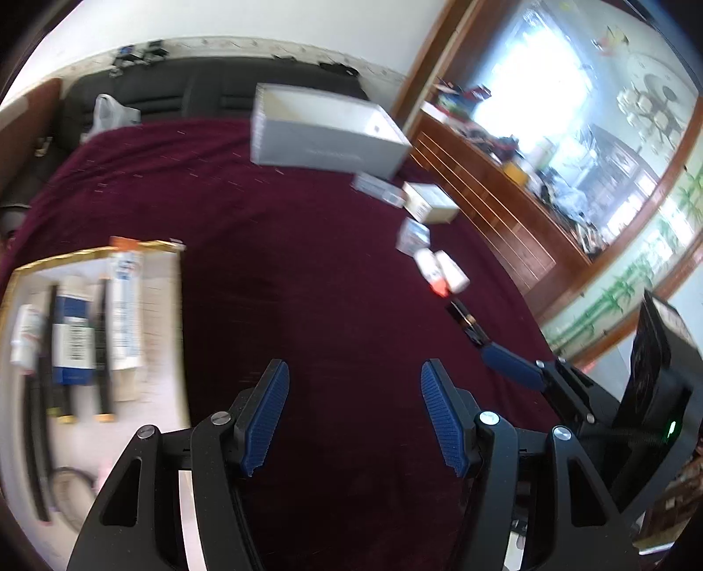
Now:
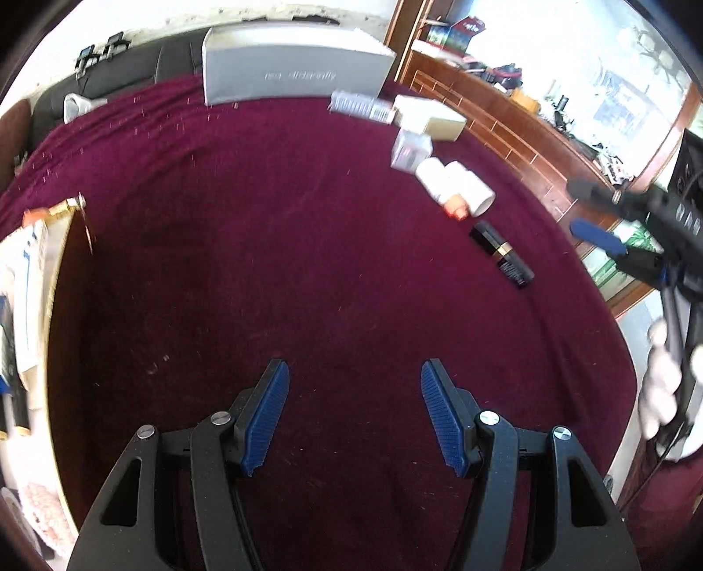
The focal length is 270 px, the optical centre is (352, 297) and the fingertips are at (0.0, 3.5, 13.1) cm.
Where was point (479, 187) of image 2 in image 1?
[457, 274]
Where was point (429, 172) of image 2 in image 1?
[424, 260]
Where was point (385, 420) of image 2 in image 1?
[388, 431]
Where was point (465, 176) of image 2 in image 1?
[450, 264]
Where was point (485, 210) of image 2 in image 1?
[460, 291]
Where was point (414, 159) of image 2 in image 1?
[414, 247]
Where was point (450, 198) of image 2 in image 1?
[436, 281]
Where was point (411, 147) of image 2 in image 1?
[413, 237]
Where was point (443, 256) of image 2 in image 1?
[427, 323]
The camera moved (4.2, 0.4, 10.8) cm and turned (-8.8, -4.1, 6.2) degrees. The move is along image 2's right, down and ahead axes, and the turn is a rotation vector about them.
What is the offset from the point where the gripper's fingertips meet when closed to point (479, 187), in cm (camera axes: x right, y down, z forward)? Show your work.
Same point in image 1: (457, 274)
Lens distortion: too large to triangulate
Depth ≈ 23.7 cm
Right of the camera ≈ 13.0 cm
Down from the camera ≈ -11.2 cm
From the fingertips = (right, down, depth) − fingertips = (13.0, -11.2, 23.7) − (0.0, 3.5, 13.1) = (13.0, -14.7, 10.6) cm
Between the fingers? no
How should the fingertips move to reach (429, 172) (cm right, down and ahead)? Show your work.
Same point in image 1: (424, 260)
Lens distortion: too large to triangulate
Depth ≈ 24.2 cm
Right of the camera ≈ 7.8 cm
Down from the camera ≈ -12.5 cm
From the fingertips = (right, down, depth) − fingertips = (7.8, -12.5, 24.2) − (0.0, 3.5, 13.1) = (7.8, -16.0, 11.1) cm
Between the fingers? no
